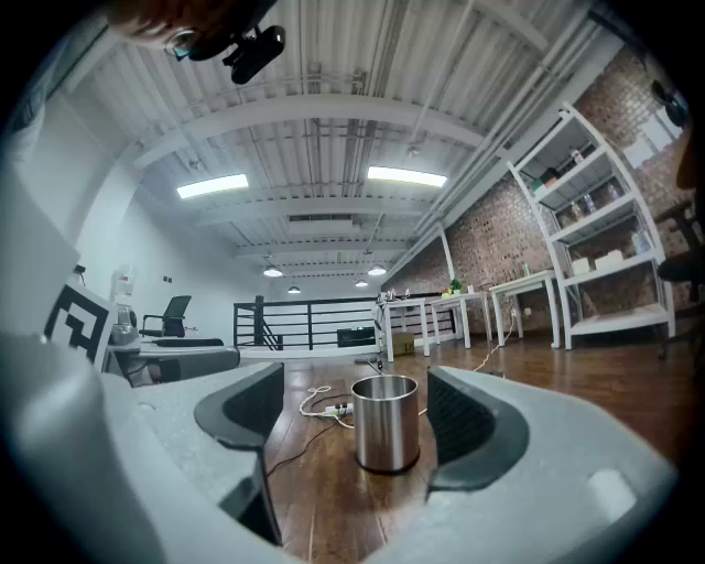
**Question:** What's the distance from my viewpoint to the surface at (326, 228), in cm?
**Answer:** 352.1 centimeters from the camera.

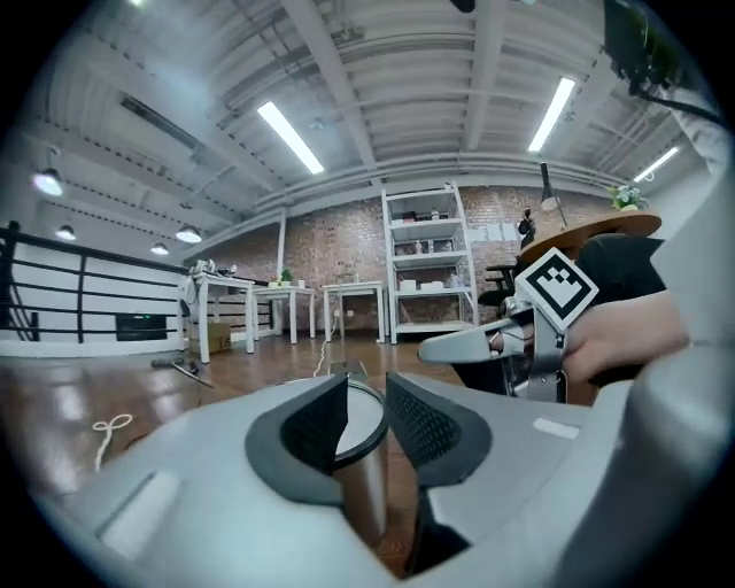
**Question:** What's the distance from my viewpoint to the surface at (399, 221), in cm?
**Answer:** 207.1 centimeters from the camera.

